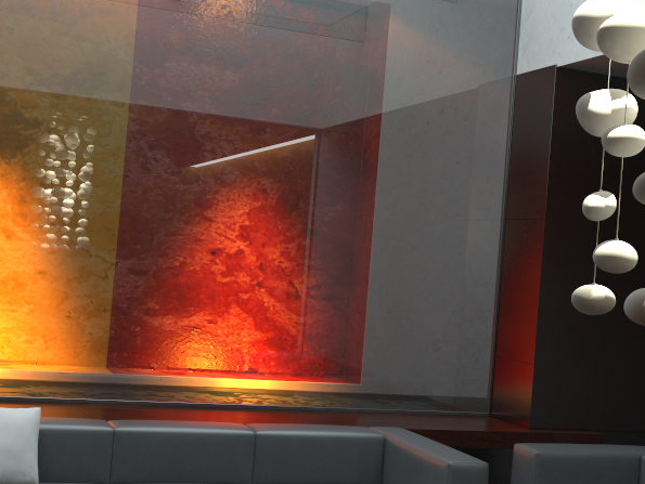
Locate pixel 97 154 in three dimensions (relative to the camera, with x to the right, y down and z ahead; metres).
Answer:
(-1.38, -0.54, 5.78)

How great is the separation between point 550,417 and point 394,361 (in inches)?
42.3

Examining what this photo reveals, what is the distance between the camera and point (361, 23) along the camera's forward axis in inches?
255

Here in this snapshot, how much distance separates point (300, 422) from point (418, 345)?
47.8 inches

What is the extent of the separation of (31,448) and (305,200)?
256 centimetres

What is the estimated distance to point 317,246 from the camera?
6355 millimetres

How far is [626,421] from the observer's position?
22.1ft

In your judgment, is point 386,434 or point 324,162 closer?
point 386,434

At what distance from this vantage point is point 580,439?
647 cm

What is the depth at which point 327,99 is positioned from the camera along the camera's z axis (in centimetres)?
638

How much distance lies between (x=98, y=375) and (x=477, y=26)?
3.53m

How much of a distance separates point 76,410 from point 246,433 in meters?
1.11

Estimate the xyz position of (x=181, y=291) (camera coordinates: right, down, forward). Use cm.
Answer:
(-89, 31, 600)

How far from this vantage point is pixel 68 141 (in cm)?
571

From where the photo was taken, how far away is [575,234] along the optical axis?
21.5ft

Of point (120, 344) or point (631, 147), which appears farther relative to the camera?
point (120, 344)

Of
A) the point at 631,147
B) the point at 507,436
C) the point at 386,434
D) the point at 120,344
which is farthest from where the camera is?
the point at 507,436

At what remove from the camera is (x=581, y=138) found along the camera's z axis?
259 inches

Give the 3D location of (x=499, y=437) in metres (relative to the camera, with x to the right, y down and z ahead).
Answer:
(1.11, 1.24, 6.23)

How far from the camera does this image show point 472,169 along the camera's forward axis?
6809mm

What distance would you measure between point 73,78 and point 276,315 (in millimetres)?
1979

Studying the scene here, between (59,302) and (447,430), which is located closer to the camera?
(59,302)

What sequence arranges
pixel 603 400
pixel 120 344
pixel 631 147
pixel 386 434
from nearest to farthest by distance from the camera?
pixel 631 147 < pixel 386 434 < pixel 120 344 < pixel 603 400
